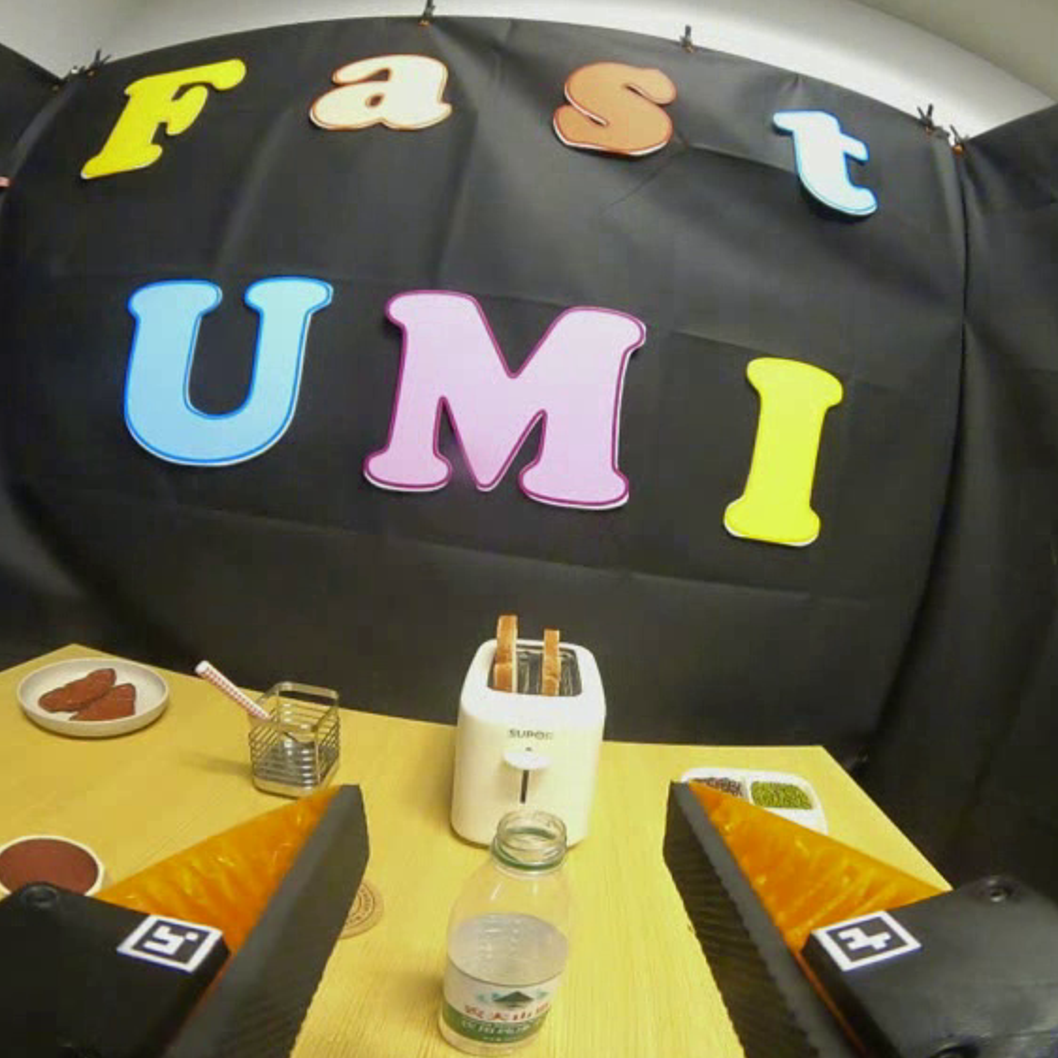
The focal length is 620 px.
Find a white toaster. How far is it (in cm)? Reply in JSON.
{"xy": [529, 733], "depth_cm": 45.8}
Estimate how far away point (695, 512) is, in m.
0.815
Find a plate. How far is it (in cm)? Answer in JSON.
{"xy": [61, 673], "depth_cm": 63.4}
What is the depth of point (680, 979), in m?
0.313
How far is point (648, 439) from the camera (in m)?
0.806
